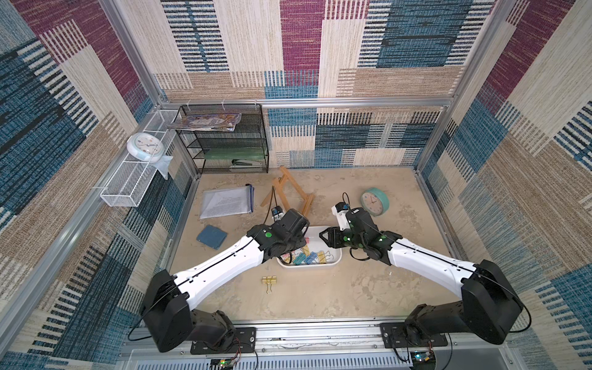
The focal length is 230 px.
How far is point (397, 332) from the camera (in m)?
0.752
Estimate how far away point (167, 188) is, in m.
1.013
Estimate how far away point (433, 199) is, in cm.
115.2
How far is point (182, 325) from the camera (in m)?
0.413
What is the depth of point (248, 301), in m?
0.832
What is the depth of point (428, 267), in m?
0.512
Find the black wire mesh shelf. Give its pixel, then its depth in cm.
(238, 150), 115.1 cm
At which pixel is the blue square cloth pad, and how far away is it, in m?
(213, 237), 0.980 m
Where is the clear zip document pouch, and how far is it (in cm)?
(239, 200), 108.9 cm
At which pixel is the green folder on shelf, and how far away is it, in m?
(246, 154), 0.985 m
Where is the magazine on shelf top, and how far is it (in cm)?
(202, 122), 89.1 cm
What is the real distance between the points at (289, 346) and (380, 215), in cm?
60.2
